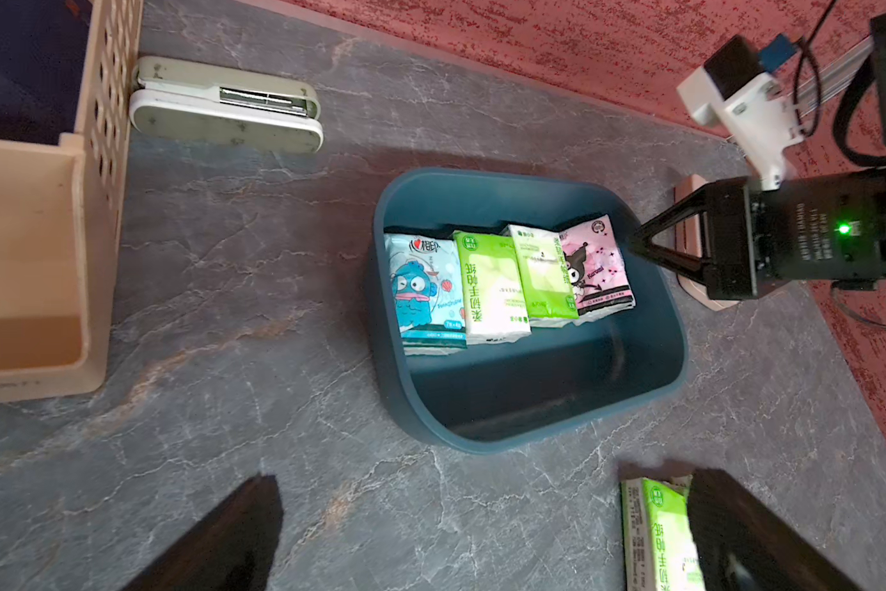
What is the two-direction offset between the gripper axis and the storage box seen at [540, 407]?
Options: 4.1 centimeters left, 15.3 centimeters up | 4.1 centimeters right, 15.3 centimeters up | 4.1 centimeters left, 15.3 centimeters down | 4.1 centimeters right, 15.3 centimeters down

4.1 centimeters right, 15.3 centimeters down

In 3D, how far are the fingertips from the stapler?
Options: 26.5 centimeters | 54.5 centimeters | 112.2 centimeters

26.5 centimeters

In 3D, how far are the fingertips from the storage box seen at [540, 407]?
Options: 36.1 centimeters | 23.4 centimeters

23.4 centimeters

